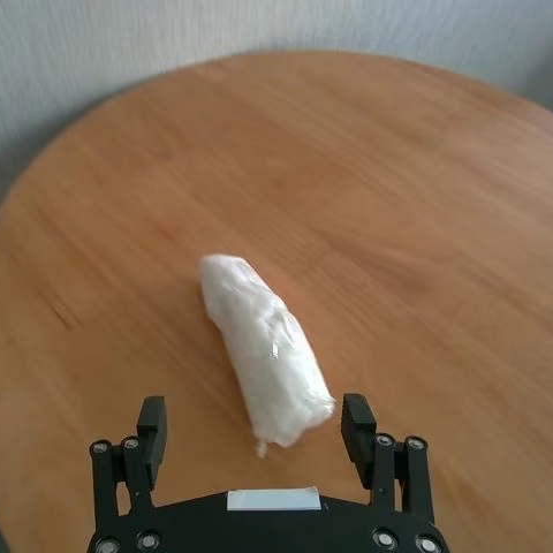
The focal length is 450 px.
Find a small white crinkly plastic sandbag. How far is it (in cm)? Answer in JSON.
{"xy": [263, 347], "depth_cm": 25.7}
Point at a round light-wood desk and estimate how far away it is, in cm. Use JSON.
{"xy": [439, 229], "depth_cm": 37.1}
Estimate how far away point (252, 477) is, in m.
0.261
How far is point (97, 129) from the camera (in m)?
0.432
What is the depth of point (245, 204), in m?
0.382
